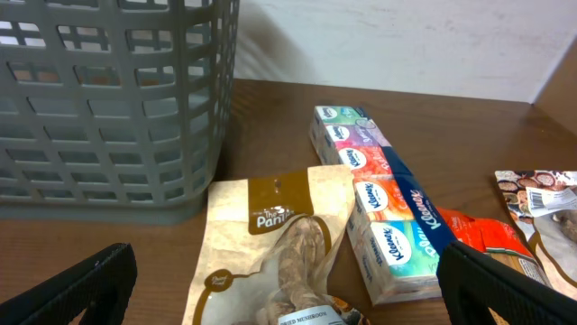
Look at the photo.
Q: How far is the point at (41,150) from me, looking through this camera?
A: 8.3 in
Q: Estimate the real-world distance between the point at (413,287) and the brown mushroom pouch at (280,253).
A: 4.2 in
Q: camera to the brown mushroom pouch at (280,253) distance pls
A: 9.7 in
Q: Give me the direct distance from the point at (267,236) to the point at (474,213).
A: 9.9 in
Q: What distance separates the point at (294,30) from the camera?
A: 21.7 in
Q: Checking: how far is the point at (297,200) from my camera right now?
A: 11.9 in
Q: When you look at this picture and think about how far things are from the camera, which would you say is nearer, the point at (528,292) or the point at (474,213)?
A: the point at (528,292)
